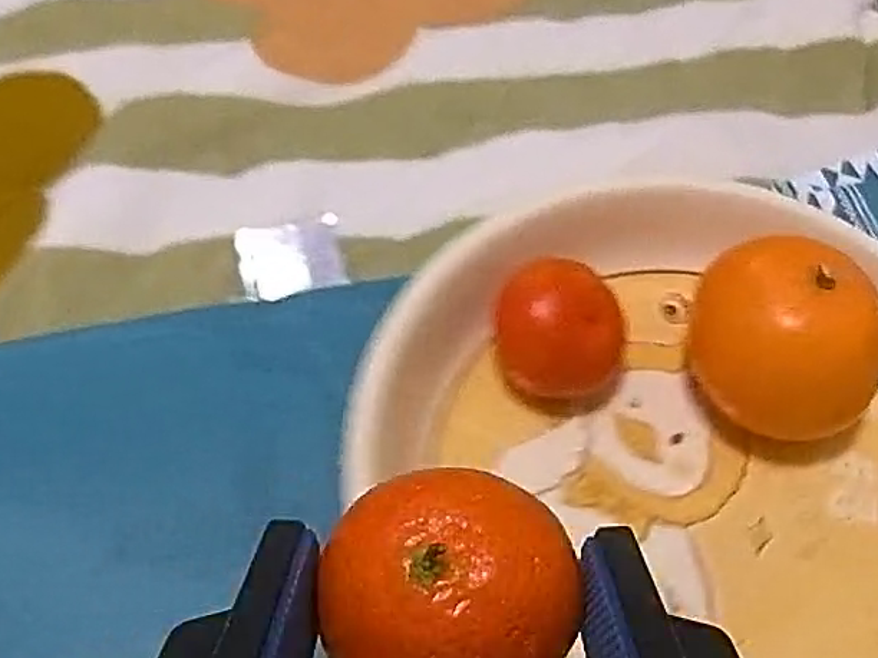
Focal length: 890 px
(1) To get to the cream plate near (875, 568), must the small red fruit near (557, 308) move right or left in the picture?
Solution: right
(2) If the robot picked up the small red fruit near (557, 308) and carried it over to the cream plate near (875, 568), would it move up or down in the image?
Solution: down
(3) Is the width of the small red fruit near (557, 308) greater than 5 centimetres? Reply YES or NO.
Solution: NO
